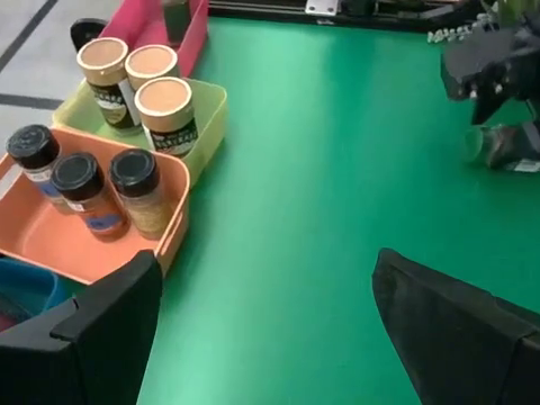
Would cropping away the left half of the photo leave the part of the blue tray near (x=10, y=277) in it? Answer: no
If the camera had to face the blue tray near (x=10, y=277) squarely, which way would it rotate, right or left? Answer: left
